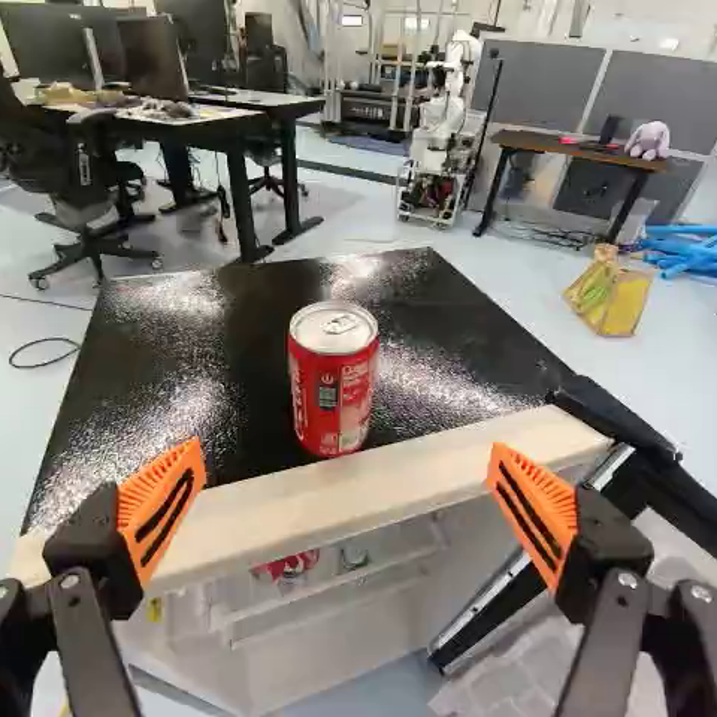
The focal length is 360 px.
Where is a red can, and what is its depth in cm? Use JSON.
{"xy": [332, 381], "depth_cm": 21.4}
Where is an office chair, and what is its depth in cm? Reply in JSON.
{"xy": [78, 179], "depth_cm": 148.3}
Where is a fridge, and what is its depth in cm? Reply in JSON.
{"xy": [265, 520], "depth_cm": 23.6}
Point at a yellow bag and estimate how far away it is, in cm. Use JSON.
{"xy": [611, 295], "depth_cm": 174.6}
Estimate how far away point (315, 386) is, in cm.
21.9
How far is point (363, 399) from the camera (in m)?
0.238
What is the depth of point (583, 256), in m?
2.591
